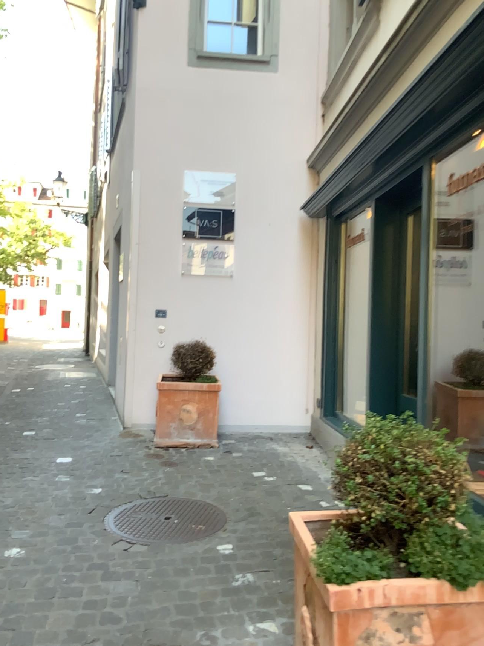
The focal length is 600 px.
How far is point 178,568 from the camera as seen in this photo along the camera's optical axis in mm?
2884

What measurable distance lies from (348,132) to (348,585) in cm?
367

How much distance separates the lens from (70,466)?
14.6 feet

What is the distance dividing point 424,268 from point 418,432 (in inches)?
64.2

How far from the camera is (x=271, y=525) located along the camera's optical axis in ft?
11.2

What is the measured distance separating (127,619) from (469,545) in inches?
57.4

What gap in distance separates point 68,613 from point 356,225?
11.5ft

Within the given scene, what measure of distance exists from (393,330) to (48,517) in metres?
2.56

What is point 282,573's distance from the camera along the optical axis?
113 inches

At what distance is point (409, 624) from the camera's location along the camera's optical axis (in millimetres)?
1643

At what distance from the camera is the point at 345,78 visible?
15.5ft

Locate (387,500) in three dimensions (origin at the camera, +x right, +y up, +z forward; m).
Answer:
(0.43, -0.52, 1.78)

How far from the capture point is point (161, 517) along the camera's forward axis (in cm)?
352

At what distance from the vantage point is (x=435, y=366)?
333cm

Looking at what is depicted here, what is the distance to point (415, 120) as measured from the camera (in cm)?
302

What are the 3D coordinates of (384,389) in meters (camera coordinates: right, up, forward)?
(1.04, -0.48, 4.37)

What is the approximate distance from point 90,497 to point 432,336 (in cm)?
231

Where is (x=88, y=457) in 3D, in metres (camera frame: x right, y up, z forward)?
(-1.19, -1.04, 4.66)
